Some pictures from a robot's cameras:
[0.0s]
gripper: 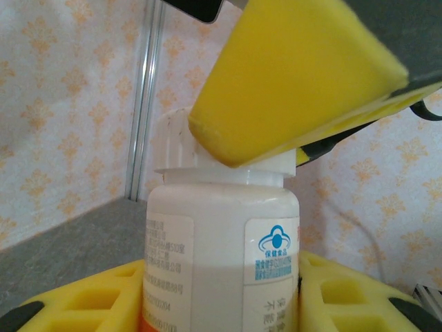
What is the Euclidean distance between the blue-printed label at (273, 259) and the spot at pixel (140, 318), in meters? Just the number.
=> 0.039
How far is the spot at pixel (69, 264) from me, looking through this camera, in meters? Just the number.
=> 0.446
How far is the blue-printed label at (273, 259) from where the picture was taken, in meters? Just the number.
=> 0.066
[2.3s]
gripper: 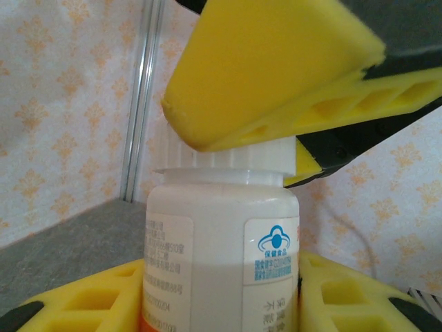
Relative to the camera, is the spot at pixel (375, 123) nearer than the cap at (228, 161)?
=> no
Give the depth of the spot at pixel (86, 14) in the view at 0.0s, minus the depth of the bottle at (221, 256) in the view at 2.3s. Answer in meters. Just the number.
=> 0.430
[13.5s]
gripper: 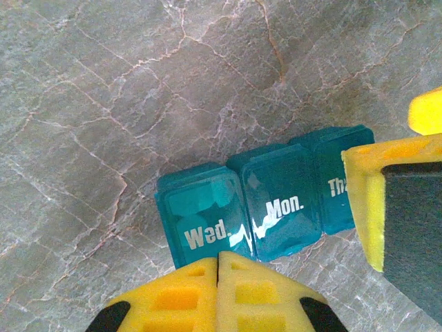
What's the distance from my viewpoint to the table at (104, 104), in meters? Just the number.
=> 0.096
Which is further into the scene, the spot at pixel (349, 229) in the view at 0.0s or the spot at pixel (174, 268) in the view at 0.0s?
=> spot at pixel (349, 229) in the view at 0.0s
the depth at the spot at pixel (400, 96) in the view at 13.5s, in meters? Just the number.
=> 0.135
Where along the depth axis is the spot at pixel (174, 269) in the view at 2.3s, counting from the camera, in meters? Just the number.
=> 0.062
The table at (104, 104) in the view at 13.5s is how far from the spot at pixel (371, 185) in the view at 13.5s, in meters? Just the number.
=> 0.088
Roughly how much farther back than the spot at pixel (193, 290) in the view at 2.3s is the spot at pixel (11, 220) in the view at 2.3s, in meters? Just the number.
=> 0.403
